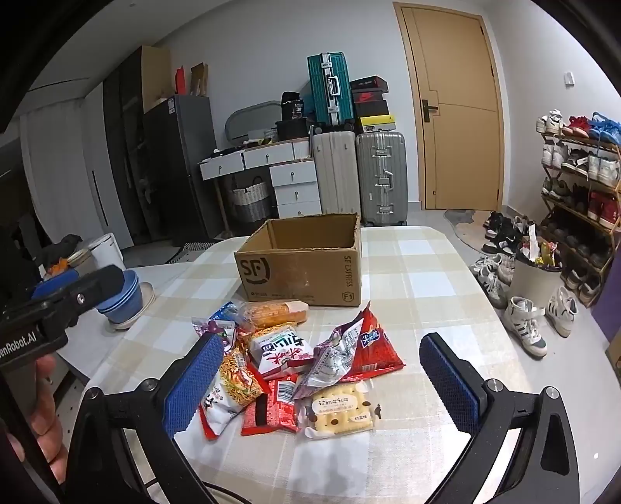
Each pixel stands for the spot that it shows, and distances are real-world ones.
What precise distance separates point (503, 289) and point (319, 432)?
1.267 metres

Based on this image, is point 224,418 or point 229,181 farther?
point 229,181

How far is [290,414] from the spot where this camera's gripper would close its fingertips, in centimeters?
17.9

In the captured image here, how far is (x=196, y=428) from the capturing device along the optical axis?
230 mm

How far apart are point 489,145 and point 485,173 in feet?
1.137

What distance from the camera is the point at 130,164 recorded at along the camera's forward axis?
2038mm

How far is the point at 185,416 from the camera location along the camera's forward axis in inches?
2.56

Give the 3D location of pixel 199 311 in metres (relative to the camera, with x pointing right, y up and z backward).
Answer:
(-0.264, -0.096, -0.460)

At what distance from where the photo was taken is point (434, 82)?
5.482 ft

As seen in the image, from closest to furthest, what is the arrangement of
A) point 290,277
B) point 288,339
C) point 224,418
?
point 224,418
point 288,339
point 290,277

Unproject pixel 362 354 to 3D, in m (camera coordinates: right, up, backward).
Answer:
(0.051, -0.109, -0.284)

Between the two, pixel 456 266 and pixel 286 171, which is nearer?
pixel 456 266

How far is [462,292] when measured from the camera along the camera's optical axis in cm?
40.5

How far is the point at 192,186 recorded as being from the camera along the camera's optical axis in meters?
2.014

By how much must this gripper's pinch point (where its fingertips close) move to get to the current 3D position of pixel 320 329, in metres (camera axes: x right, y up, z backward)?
(-0.004, -0.066, -0.254)

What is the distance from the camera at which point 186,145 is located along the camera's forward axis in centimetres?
184.4

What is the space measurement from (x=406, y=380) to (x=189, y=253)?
2.345 meters

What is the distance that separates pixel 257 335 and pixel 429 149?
8.297ft

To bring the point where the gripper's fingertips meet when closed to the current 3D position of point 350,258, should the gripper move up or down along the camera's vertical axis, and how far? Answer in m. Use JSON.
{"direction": "up", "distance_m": 0.050}

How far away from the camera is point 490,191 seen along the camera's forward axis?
2196 millimetres

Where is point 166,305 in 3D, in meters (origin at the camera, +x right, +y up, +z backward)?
(-0.383, -0.094, -0.494)

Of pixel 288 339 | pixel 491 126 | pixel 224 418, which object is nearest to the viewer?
pixel 224 418

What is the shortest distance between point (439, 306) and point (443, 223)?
190.2 centimetres

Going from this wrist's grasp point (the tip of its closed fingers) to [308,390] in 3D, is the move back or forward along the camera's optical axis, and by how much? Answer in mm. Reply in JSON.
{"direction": "forward", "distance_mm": 114}

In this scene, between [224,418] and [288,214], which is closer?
[224,418]

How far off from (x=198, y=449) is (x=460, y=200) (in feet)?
9.563

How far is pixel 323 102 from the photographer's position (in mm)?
1556
